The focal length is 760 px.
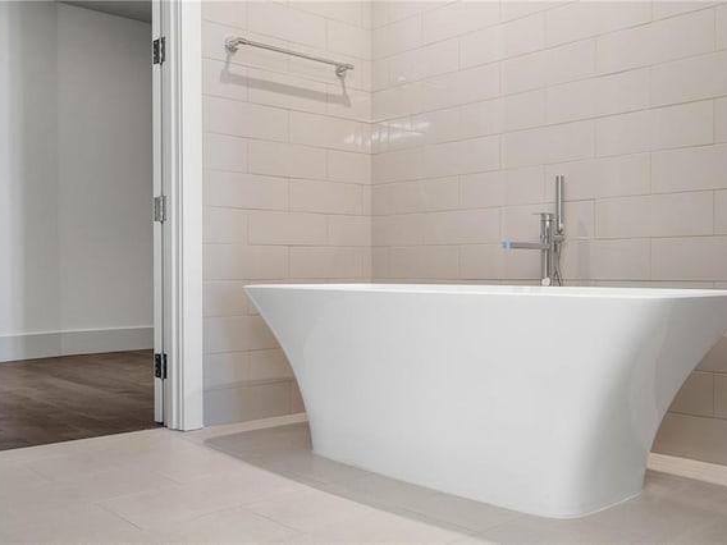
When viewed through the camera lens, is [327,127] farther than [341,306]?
Yes

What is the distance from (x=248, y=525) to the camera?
210 cm

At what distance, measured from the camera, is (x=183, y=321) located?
10.9 feet

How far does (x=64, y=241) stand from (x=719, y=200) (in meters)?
5.00

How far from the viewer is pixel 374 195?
4.07m

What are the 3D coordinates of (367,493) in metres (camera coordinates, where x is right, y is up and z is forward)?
(0.01, -0.69, 2.38)

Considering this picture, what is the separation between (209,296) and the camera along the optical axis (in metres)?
3.40

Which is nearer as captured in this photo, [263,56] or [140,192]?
[263,56]

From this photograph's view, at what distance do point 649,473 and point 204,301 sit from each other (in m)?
1.94

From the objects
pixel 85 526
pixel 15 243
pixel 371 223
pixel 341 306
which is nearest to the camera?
pixel 85 526

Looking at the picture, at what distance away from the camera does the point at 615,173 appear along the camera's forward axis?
2964 mm

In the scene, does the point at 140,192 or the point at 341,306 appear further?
the point at 140,192

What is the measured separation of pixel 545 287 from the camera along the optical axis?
2886 millimetres

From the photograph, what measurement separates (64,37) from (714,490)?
572 centimetres

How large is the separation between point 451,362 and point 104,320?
474cm

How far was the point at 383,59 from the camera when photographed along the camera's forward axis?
4030 millimetres

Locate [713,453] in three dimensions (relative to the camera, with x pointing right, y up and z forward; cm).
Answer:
(124, -64, 268)

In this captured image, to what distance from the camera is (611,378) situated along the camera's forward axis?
6.43 feet

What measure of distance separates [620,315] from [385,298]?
77 cm

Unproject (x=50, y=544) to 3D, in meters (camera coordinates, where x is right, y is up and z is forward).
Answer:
(-0.81, -0.70, 1.97)

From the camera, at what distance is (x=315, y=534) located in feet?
6.65

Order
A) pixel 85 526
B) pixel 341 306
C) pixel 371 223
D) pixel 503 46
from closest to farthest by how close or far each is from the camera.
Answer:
1. pixel 85 526
2. pixel 341 306
3. pixel 503 46
4. pixel 371 223

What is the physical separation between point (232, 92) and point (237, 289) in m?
0.90
